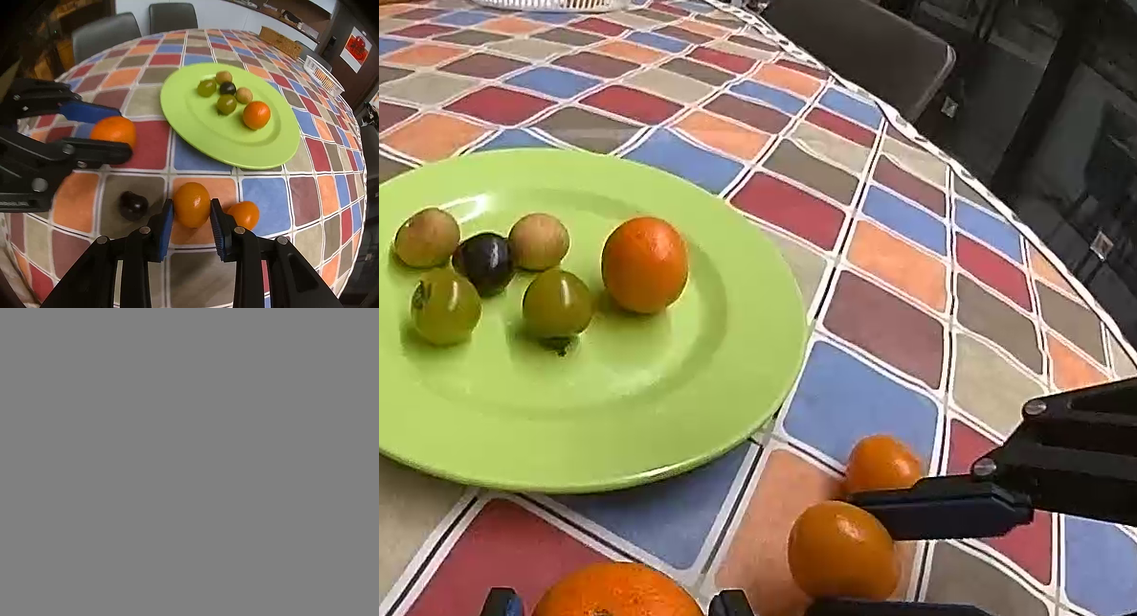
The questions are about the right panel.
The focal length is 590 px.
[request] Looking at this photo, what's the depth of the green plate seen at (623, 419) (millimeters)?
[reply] 195
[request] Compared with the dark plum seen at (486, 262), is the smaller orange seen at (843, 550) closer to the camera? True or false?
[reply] true
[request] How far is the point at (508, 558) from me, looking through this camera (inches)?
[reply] 6.1
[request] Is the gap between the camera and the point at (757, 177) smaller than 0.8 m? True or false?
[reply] true
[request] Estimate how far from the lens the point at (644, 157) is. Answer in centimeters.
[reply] 38.1
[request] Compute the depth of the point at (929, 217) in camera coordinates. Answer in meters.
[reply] 0.459
